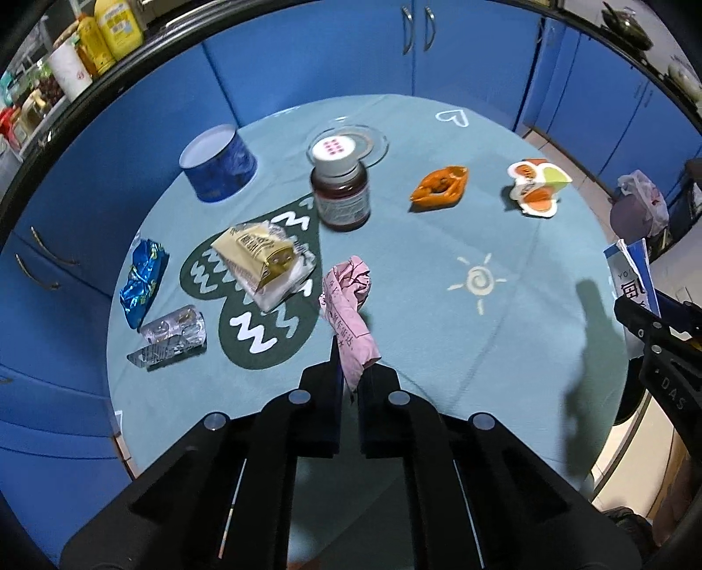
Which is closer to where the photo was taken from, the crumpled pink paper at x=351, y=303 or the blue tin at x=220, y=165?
the crumpled pink paper
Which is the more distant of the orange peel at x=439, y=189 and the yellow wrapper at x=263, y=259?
the orange peel
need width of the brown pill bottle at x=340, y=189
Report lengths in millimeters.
41mm
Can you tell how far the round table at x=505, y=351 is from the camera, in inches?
6.4in
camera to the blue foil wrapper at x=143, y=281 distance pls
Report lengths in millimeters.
203mm
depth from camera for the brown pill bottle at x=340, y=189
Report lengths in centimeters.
18.1cm
